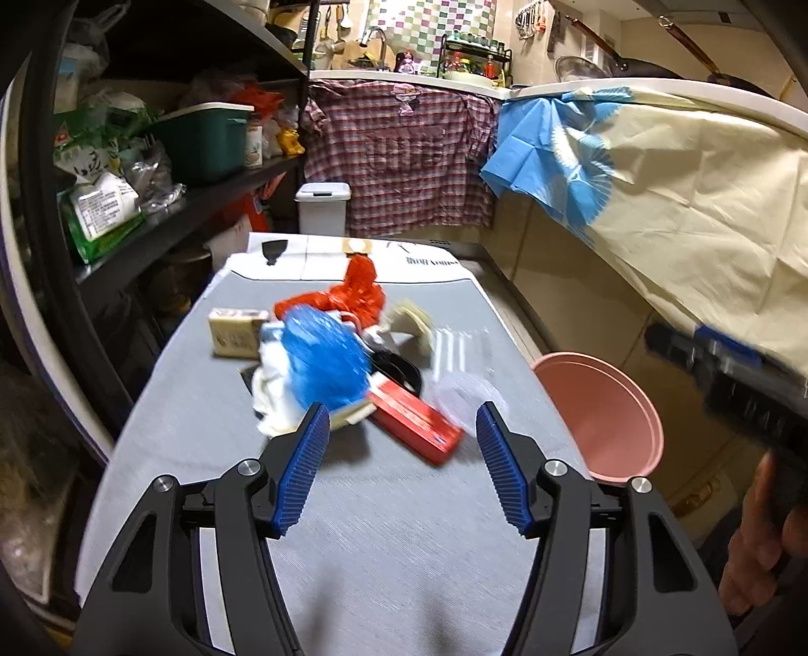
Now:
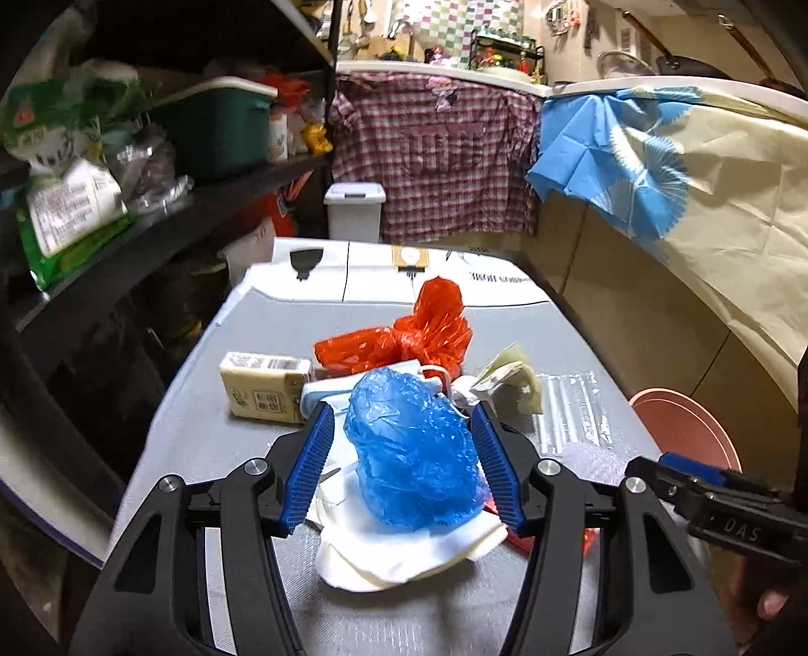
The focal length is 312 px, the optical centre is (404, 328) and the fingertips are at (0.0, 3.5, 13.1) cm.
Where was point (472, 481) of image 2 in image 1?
[361, 379]
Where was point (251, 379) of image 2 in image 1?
[229, 324]
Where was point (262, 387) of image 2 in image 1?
[236, 329]
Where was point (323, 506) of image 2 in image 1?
[268, 399]
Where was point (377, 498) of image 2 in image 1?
[302, 390]
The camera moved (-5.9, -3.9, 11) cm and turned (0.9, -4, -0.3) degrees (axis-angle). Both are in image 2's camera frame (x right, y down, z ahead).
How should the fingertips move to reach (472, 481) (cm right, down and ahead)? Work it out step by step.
In image 1: (361, 379)
Lens distortion: too large to triangulate
Estimated depth ≈ 13.4 cm
Right of the camera ≈ 3.3 cm
Down from the camera ≈ 7.3 cm
From the fingertips = (right, down, depth) − fingertips = (3.3, 7.3, 13.4) − (0.0, 3.5, 13.1) = (3.3, 3.8, 0.3) cm
If I closed now, would that point be between the fingertips? no
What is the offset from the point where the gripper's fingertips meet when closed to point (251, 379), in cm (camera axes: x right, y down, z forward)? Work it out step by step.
In image 1: (229, 324)
Lens distortion: too large to triangulate
Estimated depth ≈ 21.0 cm
Right of the camera ≈ -11.4 cm
Down from the camera ≈ 3.8 cm
From the fingertips = (right, down, depth) − fingertips = (-11.4, 3.8, 21.0) − (0.0, 3.5, 13.1) = (-11.4, 0.3, 7.9) cm
If I closed now, would that point be between the fingertips? no
